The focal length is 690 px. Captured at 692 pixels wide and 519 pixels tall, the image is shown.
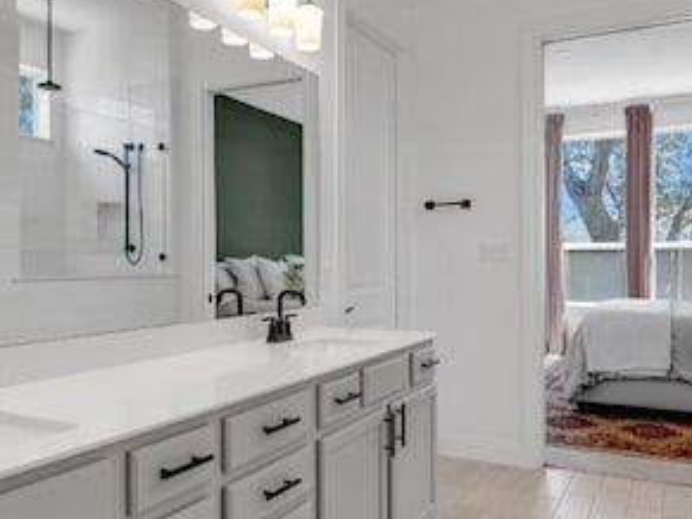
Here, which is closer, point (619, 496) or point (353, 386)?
point (353, 386)

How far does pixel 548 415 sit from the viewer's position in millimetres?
4804

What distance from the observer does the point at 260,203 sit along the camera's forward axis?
8.70 feet

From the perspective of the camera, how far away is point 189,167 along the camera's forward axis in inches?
88.7

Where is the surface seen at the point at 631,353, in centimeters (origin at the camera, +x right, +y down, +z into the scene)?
(190, 63, 465)

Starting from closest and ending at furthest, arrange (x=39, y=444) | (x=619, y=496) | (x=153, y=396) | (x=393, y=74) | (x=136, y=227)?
1. (x=39, y=444)
2. (x=153, y=396)
3. (x=136, y=227)
4. (x=619, y=496)
5. (x=393, y=74)

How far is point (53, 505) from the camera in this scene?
3.54 ft

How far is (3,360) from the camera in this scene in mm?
1601

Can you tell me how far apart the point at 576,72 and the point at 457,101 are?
2.82m

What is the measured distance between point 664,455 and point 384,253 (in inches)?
75.9

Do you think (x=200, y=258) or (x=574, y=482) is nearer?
(x=200, y=258)

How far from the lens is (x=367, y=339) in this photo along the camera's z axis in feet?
8.73

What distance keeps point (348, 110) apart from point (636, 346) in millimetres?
2623

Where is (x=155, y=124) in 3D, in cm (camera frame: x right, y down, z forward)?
(-60, -42, 212)

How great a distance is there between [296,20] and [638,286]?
5.62m

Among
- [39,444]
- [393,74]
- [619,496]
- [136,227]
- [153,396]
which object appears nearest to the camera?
[39,444]

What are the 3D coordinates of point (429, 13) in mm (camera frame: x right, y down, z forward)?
(475, -1429, 4018)

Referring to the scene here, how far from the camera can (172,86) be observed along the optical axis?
2.18 metres

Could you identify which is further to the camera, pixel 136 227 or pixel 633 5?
pixel 633 5

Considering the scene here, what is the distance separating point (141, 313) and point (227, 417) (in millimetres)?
682

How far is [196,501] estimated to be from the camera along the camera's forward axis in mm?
1403

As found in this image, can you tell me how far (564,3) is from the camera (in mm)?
3703

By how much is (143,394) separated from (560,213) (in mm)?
6807
